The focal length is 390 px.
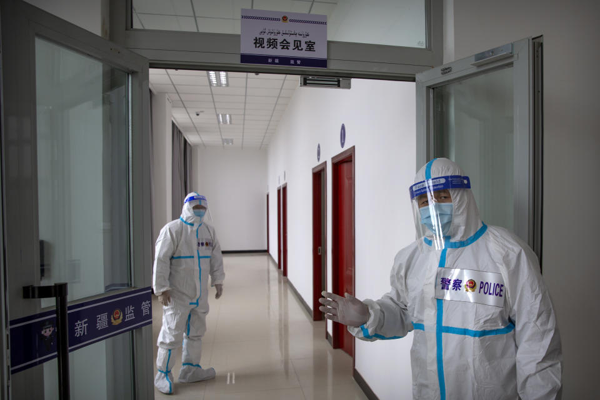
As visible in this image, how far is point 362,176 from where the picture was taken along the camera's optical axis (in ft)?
10.9

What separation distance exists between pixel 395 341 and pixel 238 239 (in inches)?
427

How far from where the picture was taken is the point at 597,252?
1.80 meters

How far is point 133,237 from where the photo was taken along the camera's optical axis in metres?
1.65

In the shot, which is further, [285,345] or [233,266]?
[233,266]

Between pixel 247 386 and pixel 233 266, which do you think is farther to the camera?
pixel 233 266

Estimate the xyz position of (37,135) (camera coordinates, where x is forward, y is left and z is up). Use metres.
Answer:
(1.31, 0.89, 0.22)

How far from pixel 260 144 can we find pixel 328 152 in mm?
7996

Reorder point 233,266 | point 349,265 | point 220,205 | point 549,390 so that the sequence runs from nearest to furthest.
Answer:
point 549,390
point 349,265
point 233,266
point 220,205

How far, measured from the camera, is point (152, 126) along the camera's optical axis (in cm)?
681

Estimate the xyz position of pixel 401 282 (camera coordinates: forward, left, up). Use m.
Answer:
(1.64, -0.43, -0.35)

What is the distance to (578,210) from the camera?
183 centimetres

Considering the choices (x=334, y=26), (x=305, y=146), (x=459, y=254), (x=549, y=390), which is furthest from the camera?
(x=305, y=146)

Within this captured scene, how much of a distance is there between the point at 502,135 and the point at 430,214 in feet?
2.18

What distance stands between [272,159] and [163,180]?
4.52 m

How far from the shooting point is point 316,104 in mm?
5082

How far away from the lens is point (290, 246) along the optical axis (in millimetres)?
7402

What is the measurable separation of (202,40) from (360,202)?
2081mm

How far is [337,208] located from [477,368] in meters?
3.10

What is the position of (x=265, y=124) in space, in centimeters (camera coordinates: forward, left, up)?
(917, 83, 181)

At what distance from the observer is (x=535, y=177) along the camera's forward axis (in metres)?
1.45

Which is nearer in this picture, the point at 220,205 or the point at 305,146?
the point at 305,146

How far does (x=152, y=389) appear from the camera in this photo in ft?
5.52
